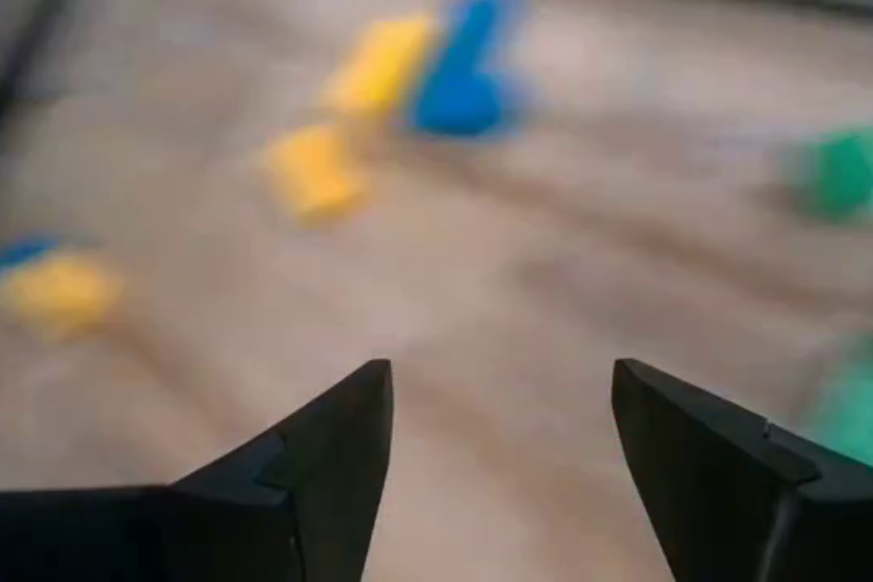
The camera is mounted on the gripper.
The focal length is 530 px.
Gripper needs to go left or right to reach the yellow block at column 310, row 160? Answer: left
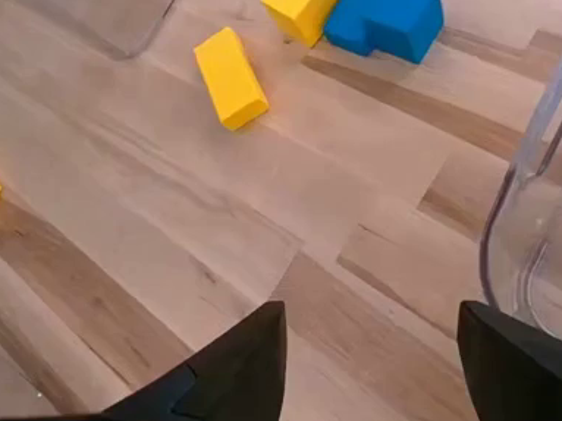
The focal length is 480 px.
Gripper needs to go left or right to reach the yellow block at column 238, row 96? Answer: left
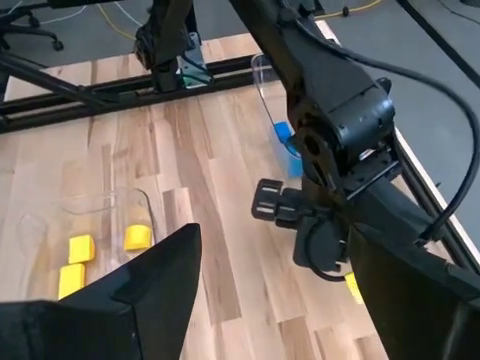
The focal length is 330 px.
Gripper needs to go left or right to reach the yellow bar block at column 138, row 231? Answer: left
